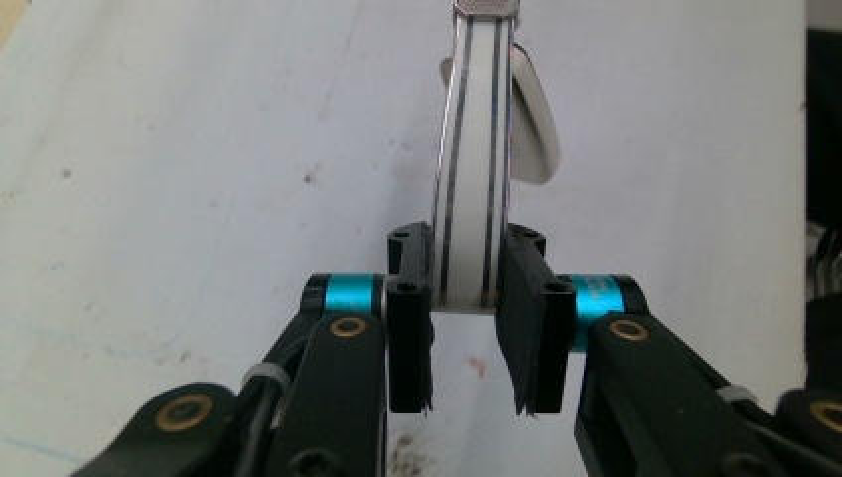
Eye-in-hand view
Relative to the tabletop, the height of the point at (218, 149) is 0 millimetres.
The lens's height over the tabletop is 217 millimetres.
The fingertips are 107 millimetres off the tabletop.
